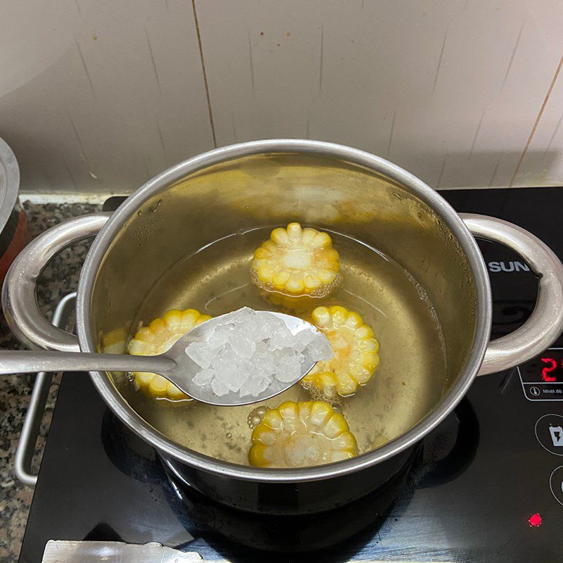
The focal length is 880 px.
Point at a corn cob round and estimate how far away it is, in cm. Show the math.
Position in the image: (300, 436)
Edges: (252, 440), (350, 432)
Span in the image = √((350 - 252)² + (440 - 432)²) = 98 px
Actual span ≈ 4.9 cm
Depth = focal length × actual span / span in the image = 880 × 4.9 / 98 = 44.0 cm
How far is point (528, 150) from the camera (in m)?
0.517
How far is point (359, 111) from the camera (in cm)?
49.2
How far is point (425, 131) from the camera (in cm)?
50.4
